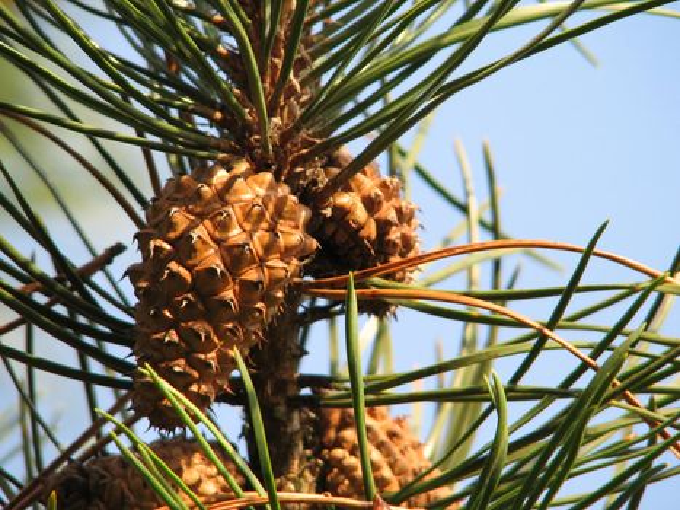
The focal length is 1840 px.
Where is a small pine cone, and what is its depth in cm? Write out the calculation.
Pixel: (211, 279)
Edge pixels: (153, 424), (252, 171)
Apparent size = √((252 − 153)² + (424 − 171)²) = 272 px
True size ≈ 6.2 cm
Distance from the camera = focal length × true size ÷ apparent size = 1840 × 6.2 ÷ 272 = 41.9 cm
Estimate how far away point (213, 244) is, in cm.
41.8
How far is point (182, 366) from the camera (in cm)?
40.9
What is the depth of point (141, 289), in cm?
41.6
